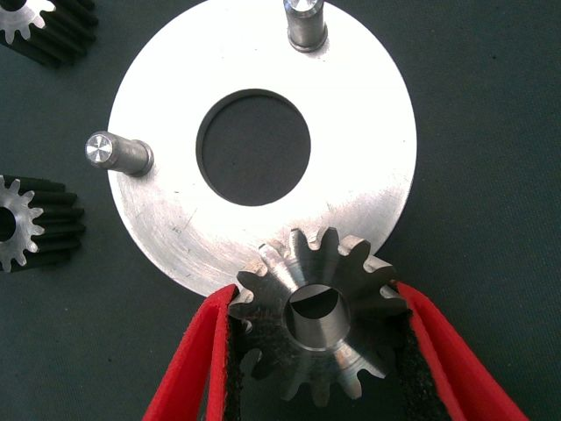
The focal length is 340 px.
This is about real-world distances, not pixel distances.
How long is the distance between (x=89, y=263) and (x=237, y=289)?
10.6 cm

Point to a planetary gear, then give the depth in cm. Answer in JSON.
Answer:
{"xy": [321, 319], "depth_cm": 9.1}

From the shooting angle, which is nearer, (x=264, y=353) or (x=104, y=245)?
(x=264, y=353)

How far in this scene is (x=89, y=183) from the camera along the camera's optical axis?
0.515ft

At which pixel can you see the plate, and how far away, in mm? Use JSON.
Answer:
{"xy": [369, 114], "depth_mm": 136}

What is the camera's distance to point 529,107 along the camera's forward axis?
0.447 ft

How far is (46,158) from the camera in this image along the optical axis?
0.160 meters

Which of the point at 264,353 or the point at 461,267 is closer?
the point at 264,353

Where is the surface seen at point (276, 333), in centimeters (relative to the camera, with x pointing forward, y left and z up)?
(7.8, 0.2, -2.7)

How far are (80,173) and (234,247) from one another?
3.28 inches

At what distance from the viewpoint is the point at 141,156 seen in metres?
0.141

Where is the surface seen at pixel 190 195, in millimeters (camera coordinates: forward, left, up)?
(146, 40, 9)

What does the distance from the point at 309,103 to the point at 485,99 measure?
0.072 m

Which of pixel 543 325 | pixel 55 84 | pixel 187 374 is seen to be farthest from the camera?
pixel 55 84

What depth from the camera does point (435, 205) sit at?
14.0 centimetres

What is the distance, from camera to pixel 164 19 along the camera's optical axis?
152mm

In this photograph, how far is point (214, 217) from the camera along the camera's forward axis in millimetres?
145

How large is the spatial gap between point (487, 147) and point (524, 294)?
2.44 inches

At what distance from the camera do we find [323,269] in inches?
3.08
